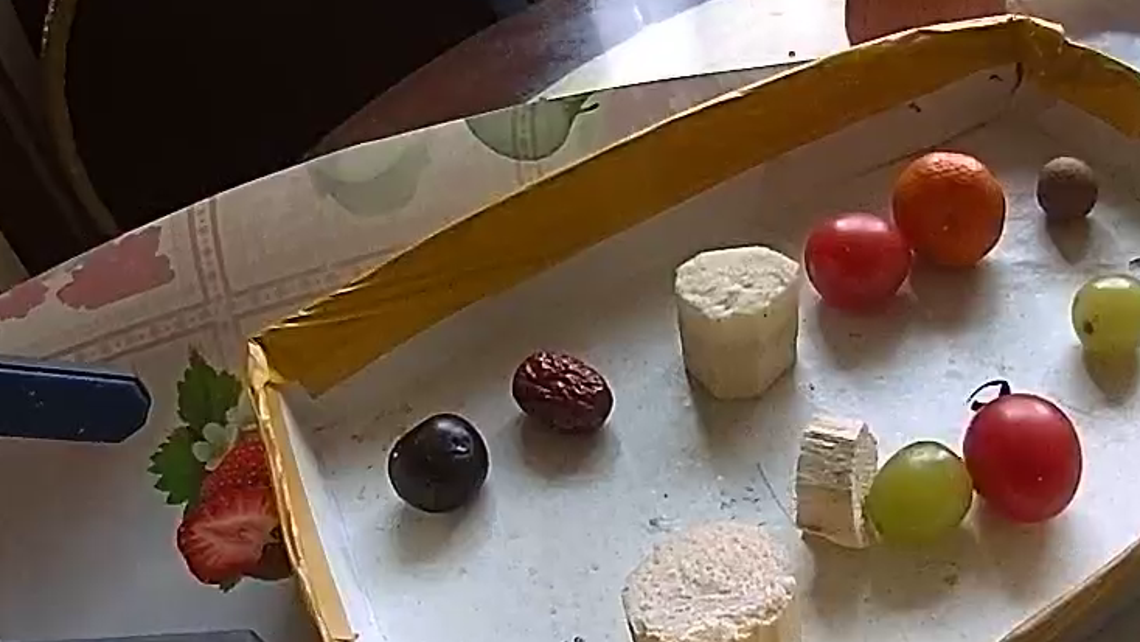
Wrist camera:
direction to move the red tomato at pixel x=853, y=251 to reach the yellow-green grape at pixel x=1111, y=308, left or right: right
For the green grape at pixel x=921, y=490 to get to the yellow-green grape at pixel x=1111, y=308, it must be dragged across the image to the right.
Vertical direction in the photo, the green grape at pixel x=921, y=490 to the red tomato at pixel x=853, y=251: up.
In image terms, the vertical direction the yellow-green grape at pixel x=1111, y=308 must move to reach the green grape at pixel x=921, y=490 is down.
